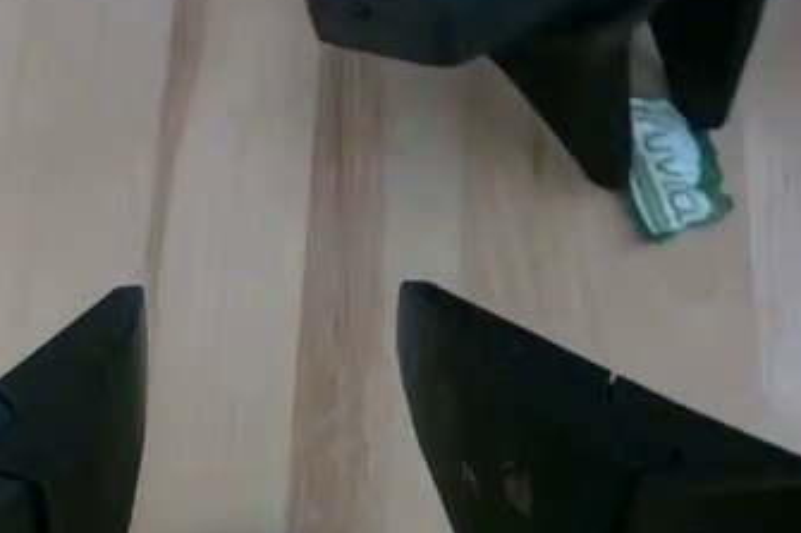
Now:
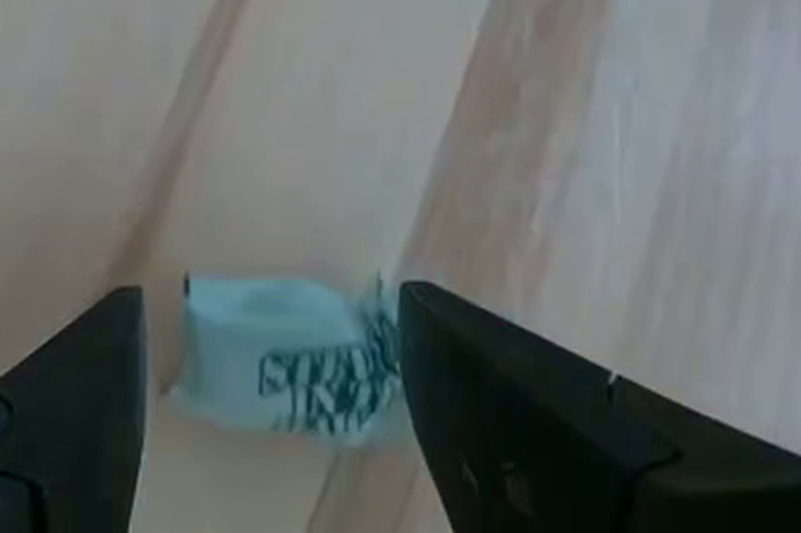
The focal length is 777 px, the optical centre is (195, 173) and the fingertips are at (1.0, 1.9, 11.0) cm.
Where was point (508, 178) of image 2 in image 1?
[342, 437]
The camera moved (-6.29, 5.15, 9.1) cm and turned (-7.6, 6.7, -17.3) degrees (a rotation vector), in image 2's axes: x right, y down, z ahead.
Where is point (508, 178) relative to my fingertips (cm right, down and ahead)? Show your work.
Match in image 1: (342, 437)
Lens distortion: small
Corrected for the turn = (342, 437) rotated by (7.6, -6.7, 17.3) degrees = (181, 342)
Disparity in x = 181 − 508 = -327 px
Pixels from centre = 181 − 195 = -14 px
Depth = (focal length × move right − pixels from centre × move ahead) / disparity = (777 × (-6.29) − (-14) × 9.1) / (-327) = (-4887.33 − (-127.4)) / (-327) = -4759.93 / (-327) = 14.6 cm
Right of the camera = (x − centre x) × depth / focal length = (508 − 195) × 14.6 / 777 = 5.9 cm
Down from the camera = (y − centre y) × depth / focal length = (178 − 173) × 14.6 / 777 = 0.1 cm
Offset = (right, down, depth) − fingertips = (5.9, 0.1, 14.6) − (1.0, 1.9, 11.0) = (4.9, -1.8, 3.6) cm
Would closing now pinch that exact spot? no
